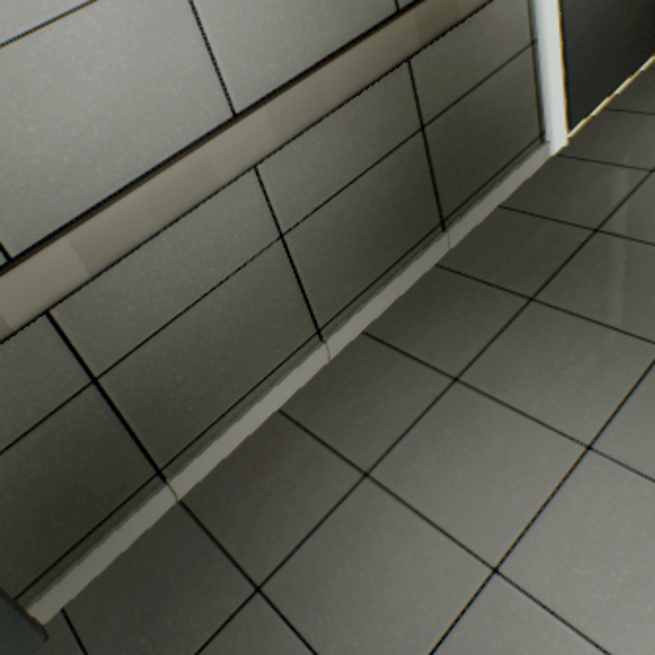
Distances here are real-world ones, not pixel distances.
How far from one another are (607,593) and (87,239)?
1.68 meters

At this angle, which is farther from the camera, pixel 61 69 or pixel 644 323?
pixel 644 323

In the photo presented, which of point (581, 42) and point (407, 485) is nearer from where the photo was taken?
point (407, 485)

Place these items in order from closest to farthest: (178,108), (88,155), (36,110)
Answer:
(36,110)
(88,155)
(178,108)

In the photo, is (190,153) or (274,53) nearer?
(190,153)

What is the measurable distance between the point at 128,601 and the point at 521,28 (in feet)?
9.17

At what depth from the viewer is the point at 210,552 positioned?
217cm

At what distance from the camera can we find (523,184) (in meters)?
3.19

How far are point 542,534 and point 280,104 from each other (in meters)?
1.52

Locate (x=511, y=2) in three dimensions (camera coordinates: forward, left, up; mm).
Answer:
(2668, -799, 1433)

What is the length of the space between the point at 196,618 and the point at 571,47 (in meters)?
3.00

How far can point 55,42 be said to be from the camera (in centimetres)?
147

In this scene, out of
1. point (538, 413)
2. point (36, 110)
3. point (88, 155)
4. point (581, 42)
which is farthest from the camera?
point (581, 42)

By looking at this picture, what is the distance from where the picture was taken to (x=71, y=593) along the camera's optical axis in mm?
2168

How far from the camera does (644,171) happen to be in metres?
3.02

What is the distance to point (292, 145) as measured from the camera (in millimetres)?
2129

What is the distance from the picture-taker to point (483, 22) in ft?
8.50

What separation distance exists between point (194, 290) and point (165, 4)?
90 cm

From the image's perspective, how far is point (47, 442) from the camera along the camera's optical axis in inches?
75.1

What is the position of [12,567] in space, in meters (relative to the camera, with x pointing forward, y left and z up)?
(1.99, 1.00, -0.74)

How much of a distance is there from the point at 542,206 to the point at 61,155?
7.38 feet

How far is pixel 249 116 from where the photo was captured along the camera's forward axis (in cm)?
190

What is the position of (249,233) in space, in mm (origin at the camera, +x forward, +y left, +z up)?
(2143, 280, 336)
